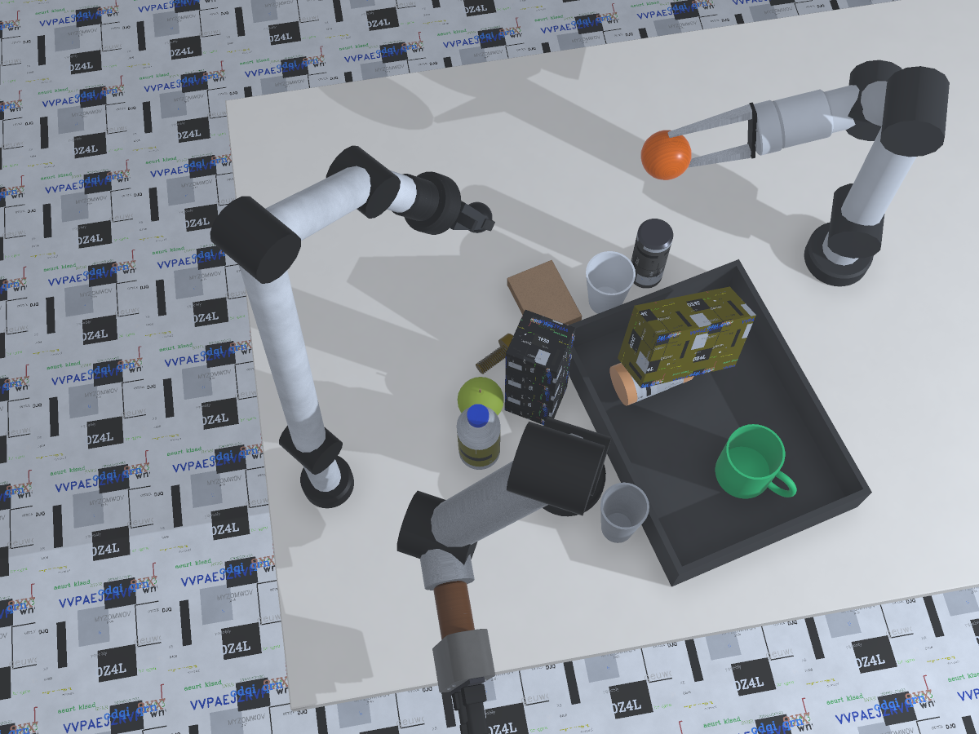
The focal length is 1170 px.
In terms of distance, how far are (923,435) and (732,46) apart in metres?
0.751

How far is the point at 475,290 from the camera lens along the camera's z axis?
184.8 centimetres

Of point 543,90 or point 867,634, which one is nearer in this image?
point 543,90

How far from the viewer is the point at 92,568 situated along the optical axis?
97.08 inches

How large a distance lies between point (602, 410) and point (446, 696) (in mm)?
935

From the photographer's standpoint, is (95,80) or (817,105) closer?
(817,105)

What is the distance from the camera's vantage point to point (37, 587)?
8.042 feet

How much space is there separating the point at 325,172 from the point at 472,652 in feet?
2.865

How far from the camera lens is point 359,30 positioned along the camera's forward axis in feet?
9.877

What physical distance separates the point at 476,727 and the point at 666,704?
101.2 centimetres

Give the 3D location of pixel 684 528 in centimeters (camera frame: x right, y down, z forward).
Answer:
(28.1, 23.4, 169.3)

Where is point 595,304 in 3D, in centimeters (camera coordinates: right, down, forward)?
(16.2, -9.6, 180.0)

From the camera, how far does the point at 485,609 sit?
1.652 meters

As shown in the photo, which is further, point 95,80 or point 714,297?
point 95,80

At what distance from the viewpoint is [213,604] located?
2.435 meters

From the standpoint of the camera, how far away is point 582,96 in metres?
1.991

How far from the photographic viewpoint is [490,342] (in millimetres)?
1813
